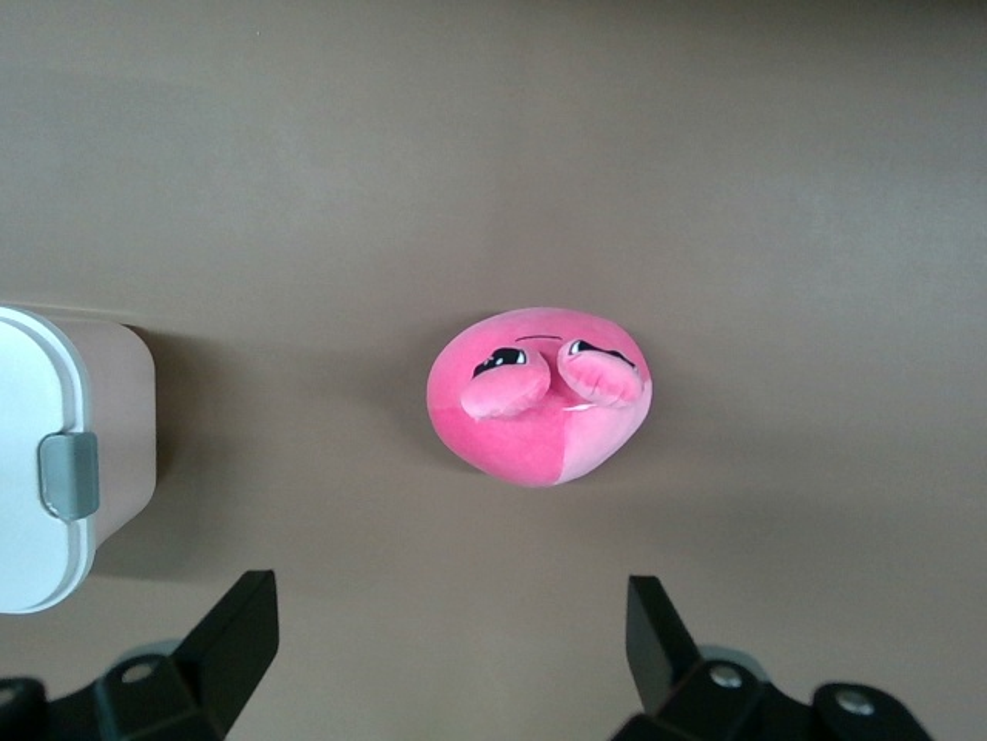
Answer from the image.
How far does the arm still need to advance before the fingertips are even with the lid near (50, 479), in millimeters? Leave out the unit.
248
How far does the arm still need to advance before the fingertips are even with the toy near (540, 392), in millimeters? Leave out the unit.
224
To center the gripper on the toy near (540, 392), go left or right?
right
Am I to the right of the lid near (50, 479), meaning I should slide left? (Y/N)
Y
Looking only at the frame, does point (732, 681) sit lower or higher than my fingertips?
lower
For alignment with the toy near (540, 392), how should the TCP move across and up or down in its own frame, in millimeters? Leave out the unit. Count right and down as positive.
(41, -21)
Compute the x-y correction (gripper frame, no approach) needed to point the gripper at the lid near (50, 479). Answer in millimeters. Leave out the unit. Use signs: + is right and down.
(-299, 43)
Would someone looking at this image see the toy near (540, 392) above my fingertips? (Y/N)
Y
